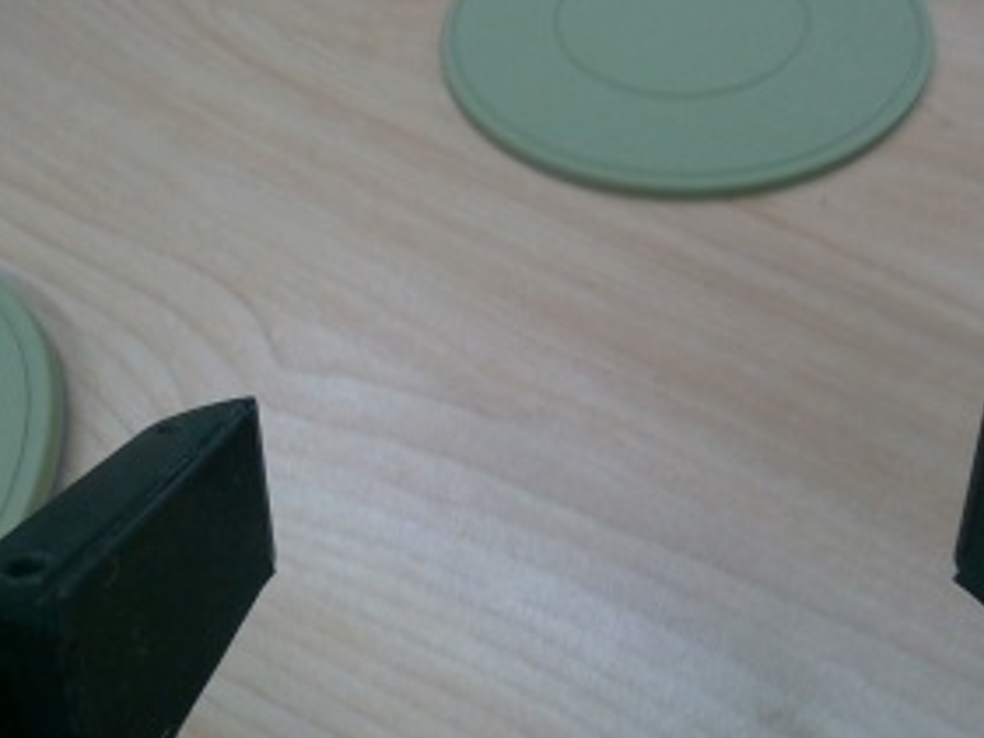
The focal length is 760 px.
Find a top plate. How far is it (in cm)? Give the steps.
Pixel: (670, 75)
Opposite edges: (446, 76), (926, 76)
Span in the image = 926 − 446 = 480 px
Physical span ≈ 15.0 cm
Distance from the camera = focal length × physical span ÷ span in the image = 760 × 15.0 ÷ 480 = 23.8 cm
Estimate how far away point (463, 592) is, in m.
0.161
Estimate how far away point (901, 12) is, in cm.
24.8
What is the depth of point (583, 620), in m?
0.157
